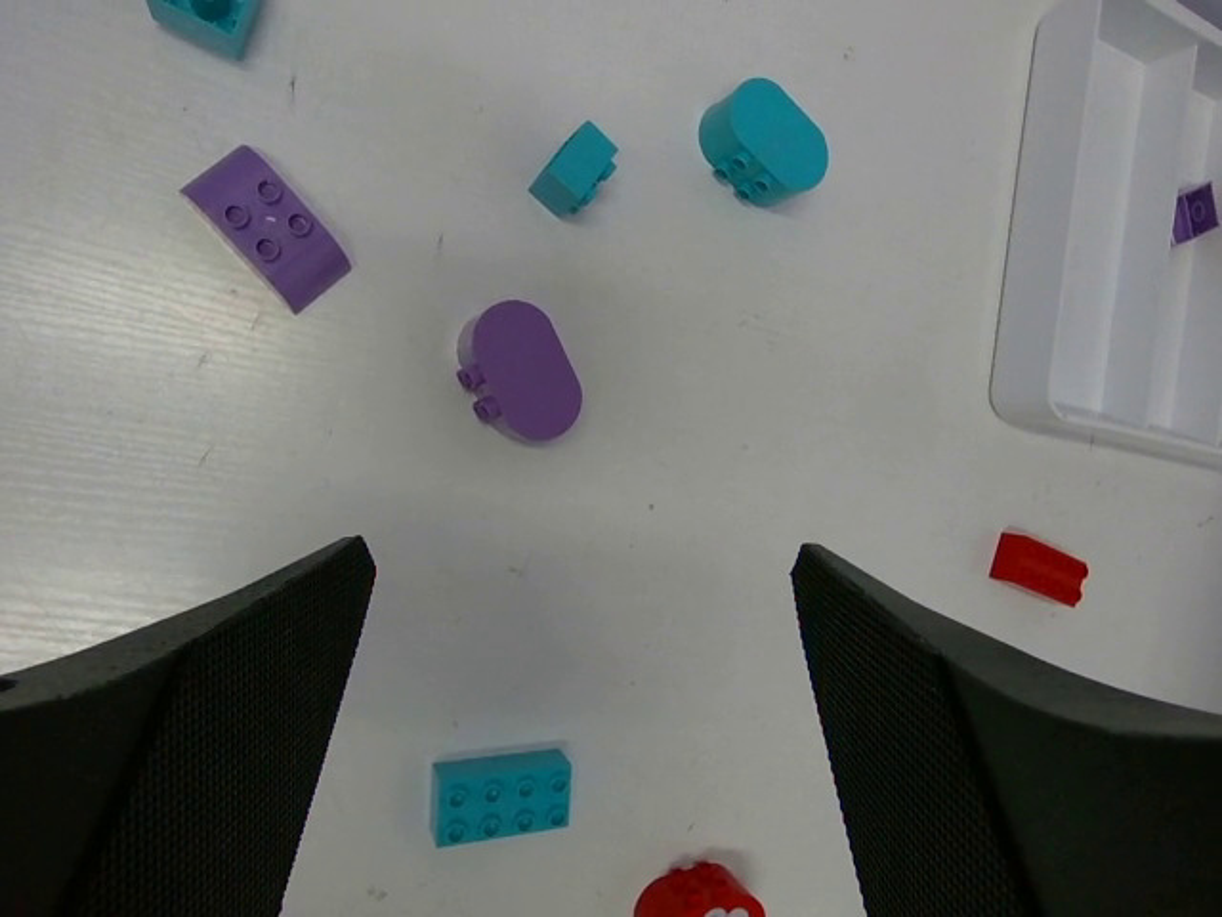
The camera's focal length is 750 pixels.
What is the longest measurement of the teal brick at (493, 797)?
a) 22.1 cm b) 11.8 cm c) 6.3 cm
c
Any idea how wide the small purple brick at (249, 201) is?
3.1 cm
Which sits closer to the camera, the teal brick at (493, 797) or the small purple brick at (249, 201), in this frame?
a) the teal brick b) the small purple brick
b
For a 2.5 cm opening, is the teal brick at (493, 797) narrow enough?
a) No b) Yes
a
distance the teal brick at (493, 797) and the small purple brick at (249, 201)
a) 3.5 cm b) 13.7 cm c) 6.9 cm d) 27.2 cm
d
